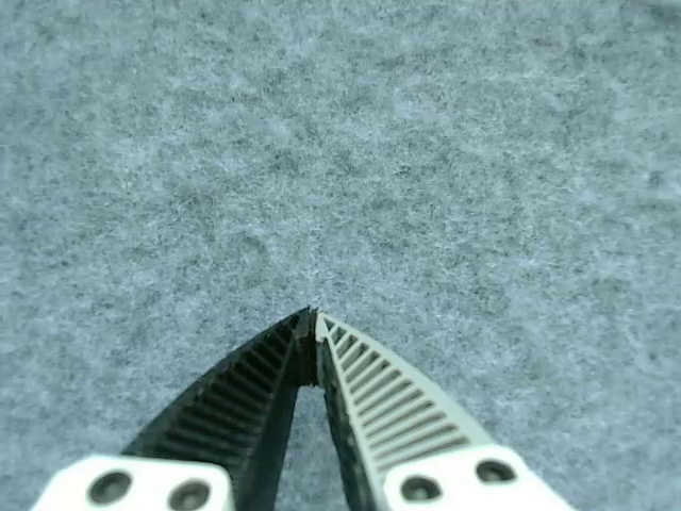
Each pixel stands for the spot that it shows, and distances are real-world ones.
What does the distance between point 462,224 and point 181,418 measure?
90mm

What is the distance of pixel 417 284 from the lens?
0.136m

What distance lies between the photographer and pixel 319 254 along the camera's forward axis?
13.6 cm

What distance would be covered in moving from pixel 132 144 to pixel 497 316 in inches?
4.52

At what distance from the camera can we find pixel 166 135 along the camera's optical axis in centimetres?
13.9

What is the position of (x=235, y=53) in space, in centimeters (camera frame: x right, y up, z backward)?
(-3.1, 5.9, -14.1)

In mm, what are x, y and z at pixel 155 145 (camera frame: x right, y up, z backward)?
(-53, 32, -139)

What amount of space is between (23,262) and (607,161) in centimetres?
16.8

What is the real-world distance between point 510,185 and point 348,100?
0.053 meters

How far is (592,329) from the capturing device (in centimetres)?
13.5

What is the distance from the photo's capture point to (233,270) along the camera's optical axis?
0.136 metres

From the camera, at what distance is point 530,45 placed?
142 mm

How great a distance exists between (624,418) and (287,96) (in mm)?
131

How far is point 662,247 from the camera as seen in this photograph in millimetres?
137

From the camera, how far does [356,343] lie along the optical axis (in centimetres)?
10.9

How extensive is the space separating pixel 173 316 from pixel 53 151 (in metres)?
0.059

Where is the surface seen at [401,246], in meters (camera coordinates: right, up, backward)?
(0.017, 0.003, -0.136)

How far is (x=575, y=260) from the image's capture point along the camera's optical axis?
0.136 m
